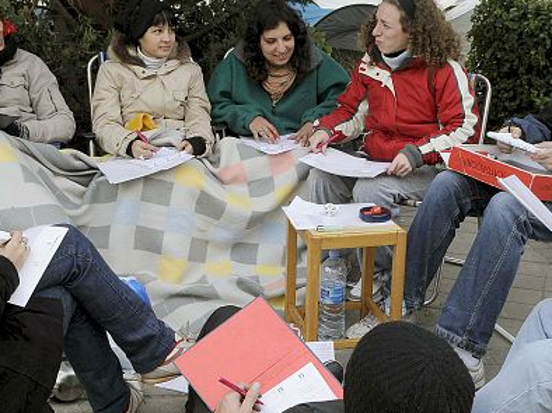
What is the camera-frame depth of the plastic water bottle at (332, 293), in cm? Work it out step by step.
Edges: (333, 257), (331, 341)
True size parallel to the image plane ≈ 37.5 cm
Size in pixels = sqrt((333 - 331)^2 + (341 - 257)^2) = 84 px
Focal length ≈ 810 px
Depth = focal length * true size / size in pixels = 810 * 37.5 / 84 = 361.6 cm
